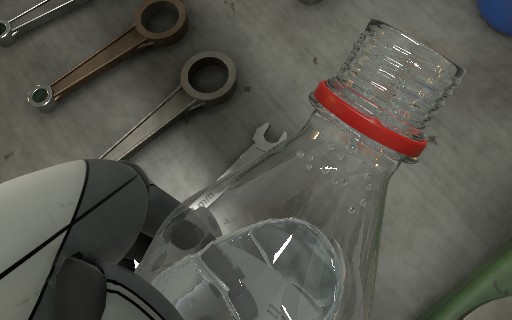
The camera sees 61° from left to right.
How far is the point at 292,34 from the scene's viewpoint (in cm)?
40.0

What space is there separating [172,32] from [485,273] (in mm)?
314

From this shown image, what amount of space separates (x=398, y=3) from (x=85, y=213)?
38.5cm

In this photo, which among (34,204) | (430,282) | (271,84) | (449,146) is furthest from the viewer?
(271,84)

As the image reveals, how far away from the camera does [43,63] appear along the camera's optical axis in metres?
0.411

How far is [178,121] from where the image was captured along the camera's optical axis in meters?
0.378

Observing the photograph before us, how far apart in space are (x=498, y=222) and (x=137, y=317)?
319mm

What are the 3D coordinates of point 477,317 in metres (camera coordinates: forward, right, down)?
(0.259, 0.132, 0.094)

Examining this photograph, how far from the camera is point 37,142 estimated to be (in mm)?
381

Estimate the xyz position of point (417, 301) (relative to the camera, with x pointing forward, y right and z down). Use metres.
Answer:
(0.312, 0.116, 0.102)

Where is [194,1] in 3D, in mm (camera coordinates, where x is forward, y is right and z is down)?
(422, -60, -154)

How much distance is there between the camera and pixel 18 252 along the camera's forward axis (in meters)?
0.071

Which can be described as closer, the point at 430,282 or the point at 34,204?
the point at 34,204

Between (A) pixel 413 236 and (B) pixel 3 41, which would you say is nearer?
(A) pixel 413 236

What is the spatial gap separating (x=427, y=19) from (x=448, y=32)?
2.2 cm

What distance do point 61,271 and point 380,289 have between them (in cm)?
27.8

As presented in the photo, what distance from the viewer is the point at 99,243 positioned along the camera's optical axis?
0.094 meters

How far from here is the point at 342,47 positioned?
0.391 metres

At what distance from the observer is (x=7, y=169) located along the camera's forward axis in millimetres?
375

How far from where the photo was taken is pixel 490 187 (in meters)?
0.336

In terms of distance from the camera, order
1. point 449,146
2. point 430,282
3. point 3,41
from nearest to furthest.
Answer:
point 430,282 < point 449,146 < point 3,41

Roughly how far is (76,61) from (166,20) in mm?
93

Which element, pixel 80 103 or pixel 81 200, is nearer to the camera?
pixel 81 200
